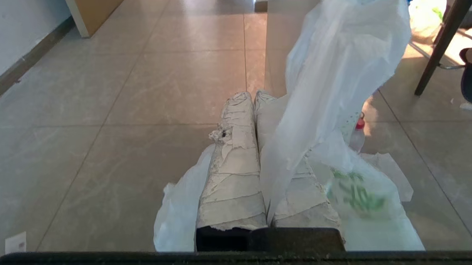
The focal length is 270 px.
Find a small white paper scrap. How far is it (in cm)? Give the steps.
Position in the image: (15, 241)
Edge pixels: (5, 244), (26, 241)
Apparent span = √((26 − 5)² + (244 − 241)²) = 21 px
True span ≈ 6.0 cm
Depth = focal length × true span ÷ apparent span = 270 × 6.0 ÷ 21 = 77.1 cm
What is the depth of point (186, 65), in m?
1.451
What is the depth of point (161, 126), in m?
1.105
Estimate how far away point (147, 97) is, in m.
1.254
